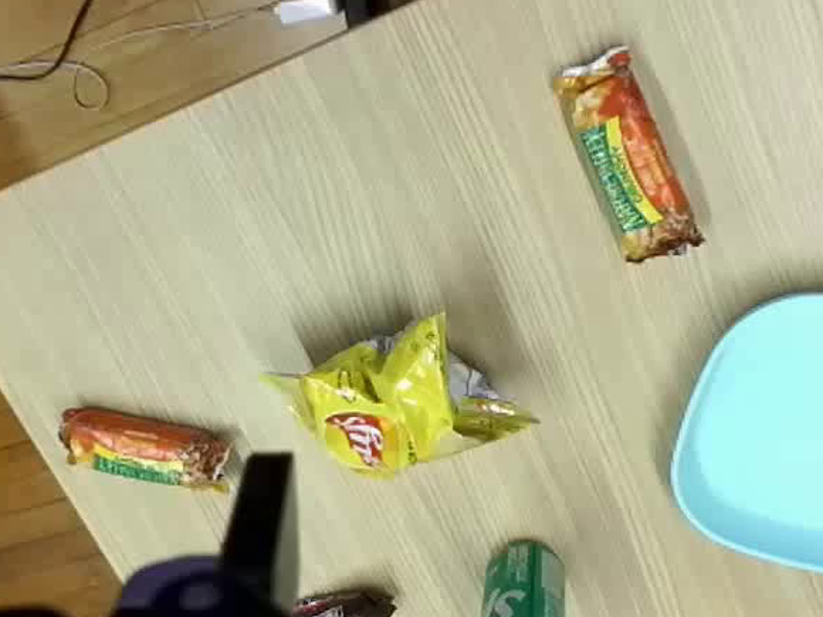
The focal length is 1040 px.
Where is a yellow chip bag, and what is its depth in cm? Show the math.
Location: (393, 402)
Edges: (377, 338), (422, 461)
Size in the image = √((422 - 377)² + (461 - 338)²) = 131 px
Physical size ≈ 8.3 cm
Depth = focal length × physical size / size in the image = 1040 × 8.3 / 131 = 65.9 cm
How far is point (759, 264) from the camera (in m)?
0.628
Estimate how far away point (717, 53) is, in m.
0.579
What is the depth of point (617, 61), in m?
0.574
